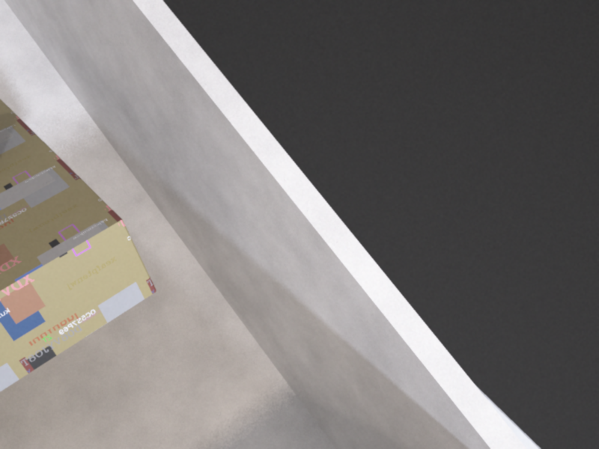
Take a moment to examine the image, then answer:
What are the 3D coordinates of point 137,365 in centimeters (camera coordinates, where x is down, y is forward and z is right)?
(9.6, 48.4, -11.0)

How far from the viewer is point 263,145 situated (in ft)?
1.042

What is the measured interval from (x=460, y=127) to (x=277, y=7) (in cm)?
48.3

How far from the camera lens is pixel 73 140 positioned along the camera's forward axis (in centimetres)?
54.2

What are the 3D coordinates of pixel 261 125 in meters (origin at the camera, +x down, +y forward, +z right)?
(-0.045, 0.321, -0.017)

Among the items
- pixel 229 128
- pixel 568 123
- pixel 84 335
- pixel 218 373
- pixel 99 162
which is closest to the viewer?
pixel 229 128

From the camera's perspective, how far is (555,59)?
5.408ft

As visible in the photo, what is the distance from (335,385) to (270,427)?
97 millimetres

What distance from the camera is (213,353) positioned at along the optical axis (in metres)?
0.495

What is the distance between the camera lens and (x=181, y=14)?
60.33 inches

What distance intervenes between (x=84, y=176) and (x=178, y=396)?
180 mm

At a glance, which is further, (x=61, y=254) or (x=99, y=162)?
(x=99, y=162)

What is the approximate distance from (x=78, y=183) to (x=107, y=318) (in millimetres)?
74

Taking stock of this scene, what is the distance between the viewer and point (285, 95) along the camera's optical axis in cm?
149.3

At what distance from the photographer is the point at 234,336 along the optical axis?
502 mm

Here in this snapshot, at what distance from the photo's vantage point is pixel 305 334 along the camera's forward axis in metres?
0.400

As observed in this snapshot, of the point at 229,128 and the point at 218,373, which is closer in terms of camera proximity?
the point at 229,128

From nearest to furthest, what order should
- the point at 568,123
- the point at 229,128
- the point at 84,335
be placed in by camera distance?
the point at 229,128 → the point at 84,335 → the point at 568,123

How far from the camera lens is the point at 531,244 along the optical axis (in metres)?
1.444

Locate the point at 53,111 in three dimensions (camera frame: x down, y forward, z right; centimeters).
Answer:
(-8.8, 54.9, -19.0)

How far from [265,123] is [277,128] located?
0.027 metres

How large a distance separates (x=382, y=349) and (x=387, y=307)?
0.029 m
